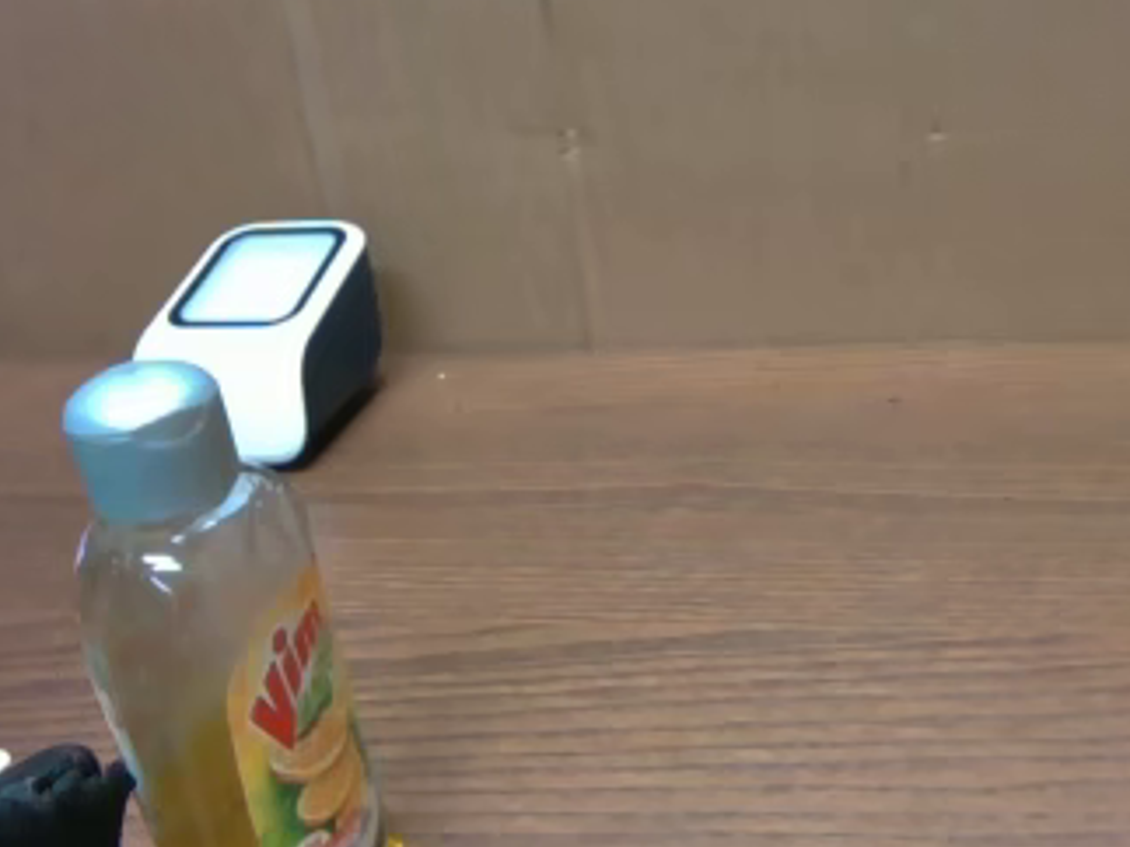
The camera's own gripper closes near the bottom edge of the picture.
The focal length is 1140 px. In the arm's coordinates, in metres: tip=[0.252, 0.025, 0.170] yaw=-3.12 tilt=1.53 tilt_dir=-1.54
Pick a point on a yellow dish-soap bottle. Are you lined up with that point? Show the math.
Yellow dish-soap bottle: at (215, 663)
Spot straight below the gripper: below the picture
Gap right in the picture ≈ -0.116 m
Gap up in the picture ≈ 0.124 m
Picture right, in the arm's axes = (cos(yaw), sin(yaw)) = (cos(-3.12), sin(-3.12)) = (-1.000, -0.022)
Picture up, in the arm's axes = (-sin(yaw), cos(yaw)) = (0.022, -1.000)
Move = gap right × picture right + gap up × picture up = -0.116 × (-1.000, -0.022) + 0.124 × (0.022, -1.000) = (0.119, -0.121) m
New position = tip + move = (0.252, 0.025) + (0.119, -0.121) = (0.371, -0.096) m
Length of the move = √(0.119² + (-0.121)²) = 0.170 m
Lined up (within 0.02 m)? 0.170 ≥ 0.02, so no
